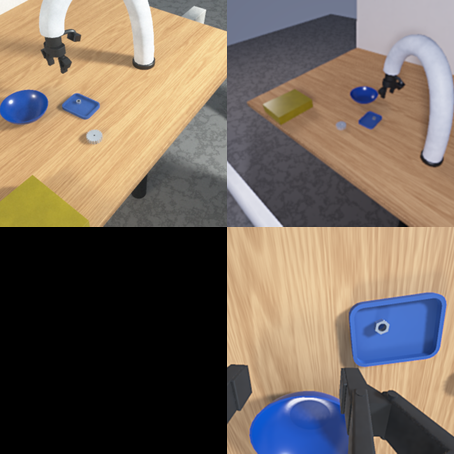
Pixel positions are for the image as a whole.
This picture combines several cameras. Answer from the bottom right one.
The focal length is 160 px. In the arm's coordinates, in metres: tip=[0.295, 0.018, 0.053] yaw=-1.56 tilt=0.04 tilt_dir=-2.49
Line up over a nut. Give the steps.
Nut: pixel (383, 328)
Where the gripper would land: (309, 323)
Offset right in the picture ~ 0.096 m
Offset up in the picture ~ -0.003 m
Picture right, in the arm's axes = (cos(yaw), sin(yaw)) = (cos(-1.56), sin(-1.56)) = (0.011, -1.000)
Picture up, in the arm's axes = (-sin(yaw), cos(yaw)) = (1.000, 0.011)
Move = offset right * picture right + offset up * picture up = 0.096 * (0.011, -1.000) + (-0.003) * (1.000, 0.011) = (-0.002, -0.096) m
Goal = tip + move = (0.295, 0.018) + (-0.002, -0.096) = (0.293, -0.078) m
Distance to move = sqrt((-0.002)**2 + (-0.096)**2) = 0.096 m
Lined up to begin with (within 0.02 m)? 0.096 >= 0.02, so no
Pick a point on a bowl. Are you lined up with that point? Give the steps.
Bowl: pixel (300, 425)
Where the gripper would land: (309, 323)
Offset right in the picture ~ -0.017 m
Offset up in the picture ~ -0.184 m
Picture right, in the arm's axes = (cos(yaw), sin(yaw)) = (cos(-1.56), sin(-1.56)) = (0.011, -1.000)
Picture up, in the arm's axes = (-sin(yaw), cos(yaw)) = (1.000, 0.011)
Move = offset right * picture right + offset up * picture up = -0.017 * (0.011, -1.000) + (-0.184) * (1.000, 0.011) = (-0.184, 0.015) m
Goal = tip + move = (0.295, 0.018) + (-0.184, 0.015) = (0.111, 0.033) m
Distance to move = sqrt((-0.184)**2 + 0.015**2) = 0.185 m
Lined up (within 0.02 m)? 0.185 >= 0.02, so no
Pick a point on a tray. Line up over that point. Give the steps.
Tray: pixel (405, 330)
Where the gripper would land: (309, 323)
Offset right in the picture ~ 0.126 m
Offset up in the picture ~ -0.005 m
Picture right, in the arm's axes = (cos(yaw), sin(yaw)) = (cos(-1.56), sin(-1.56)) = (0.011, -1.000)
Picture up, in the arm's axes = (-sin(yaw), cos(yaw)) = (1.000, 0.011)
Move = offset right * picture right + offset up * picture up = 0.126 * (0.011, -1.000) + (-0.005) * (1.000, 0.011) = (-0.004, -0.126) m
Goal = tip + move = (0.295, 0.018) + (-0.004, -0.126) = (0.291, -0.108) m
Distance to move = sqrt((-0.004)**2 + (-0.126)**2) = 0.126 m
Lined up to begin with (within 0.02 m)? 0.126 >= 0.02, so no
